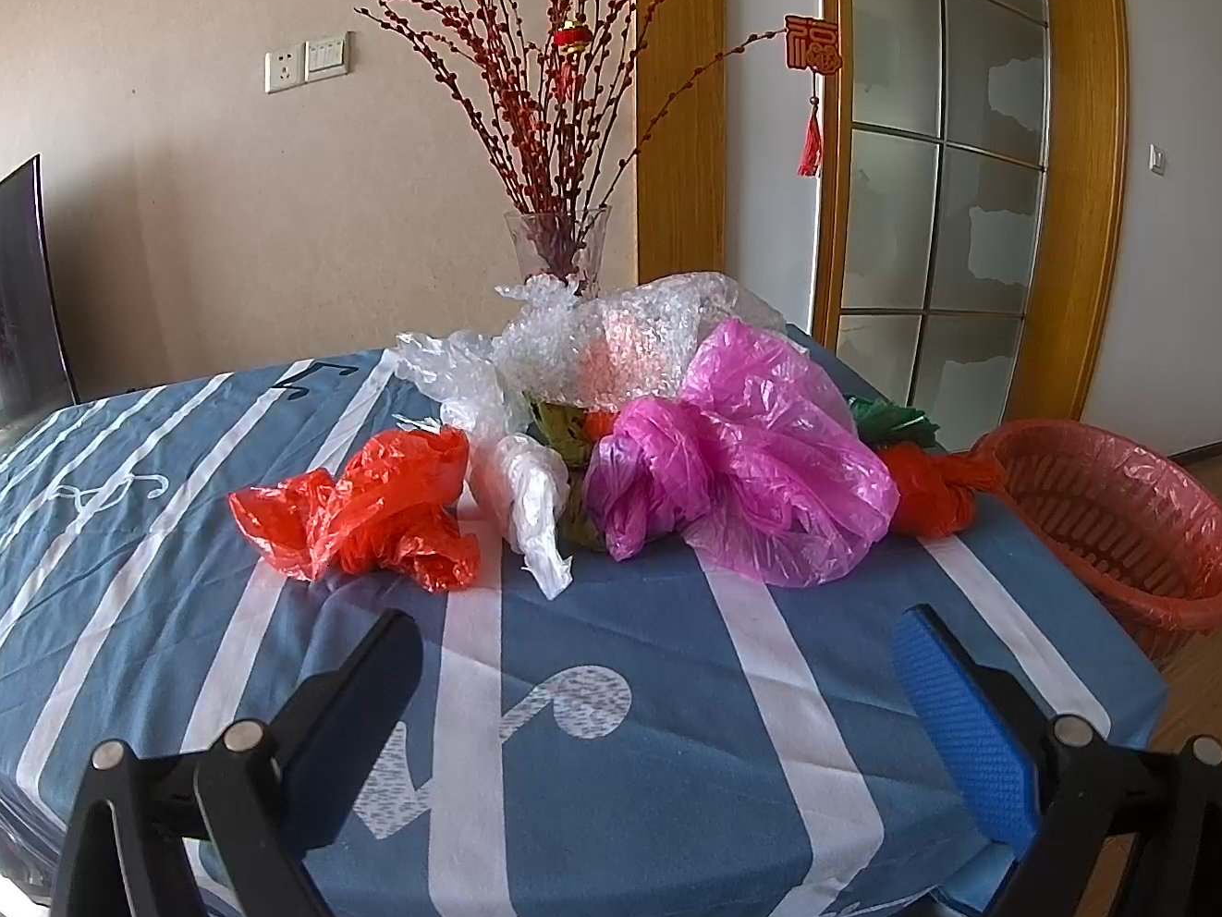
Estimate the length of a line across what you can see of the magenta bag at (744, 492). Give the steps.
True span: about 12.0 cm
Endpoints: (666, 401), (820, 582)
Span in pixels = sqrt((820 - 666)^2 + (582 - 401)^2) = 238 px
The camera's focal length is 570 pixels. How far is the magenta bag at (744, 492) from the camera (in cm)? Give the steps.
Depth = focal length * true span / span in pixels = 570 * 12.0 / 238 = 28.7 cm
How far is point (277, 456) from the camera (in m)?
0.395
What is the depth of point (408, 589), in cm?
27.2
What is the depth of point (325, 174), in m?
0.795
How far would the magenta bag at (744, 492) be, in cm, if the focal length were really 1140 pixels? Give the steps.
Depth = focal length * true span / span in pixels = 1140 * 12.0 / 238 = 57.5 cm
